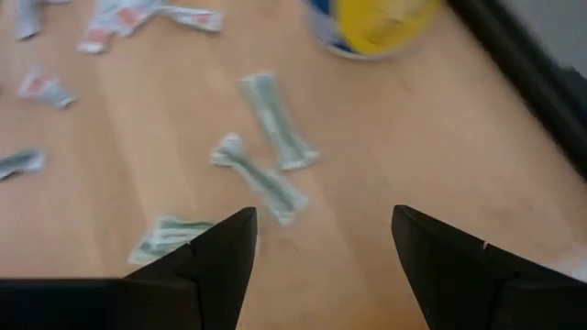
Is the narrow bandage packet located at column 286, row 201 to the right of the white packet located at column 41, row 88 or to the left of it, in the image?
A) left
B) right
B) right
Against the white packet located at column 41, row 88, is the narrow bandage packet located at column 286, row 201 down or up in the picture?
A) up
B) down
B) down
